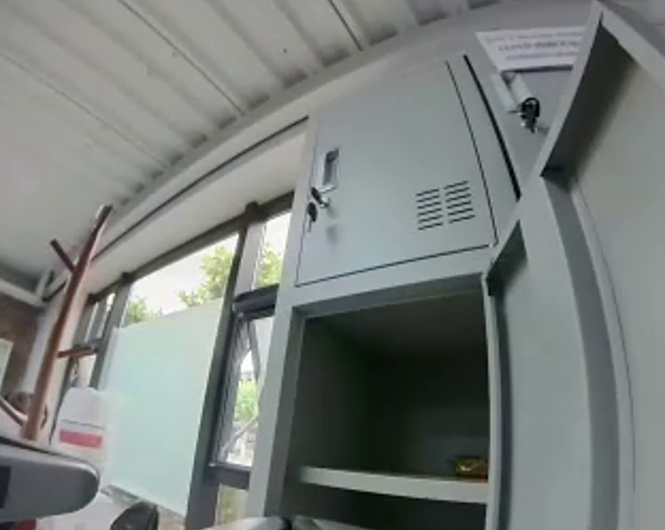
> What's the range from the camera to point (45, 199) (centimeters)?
approximately 226.7 cm
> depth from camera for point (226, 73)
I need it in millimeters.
approximately 1692 mm
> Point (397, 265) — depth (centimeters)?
approximately 38.9 cm
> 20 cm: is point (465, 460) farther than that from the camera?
yes
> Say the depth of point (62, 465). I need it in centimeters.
approximately 9.9 cm
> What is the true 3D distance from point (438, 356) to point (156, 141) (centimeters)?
approximately 221.6 cm
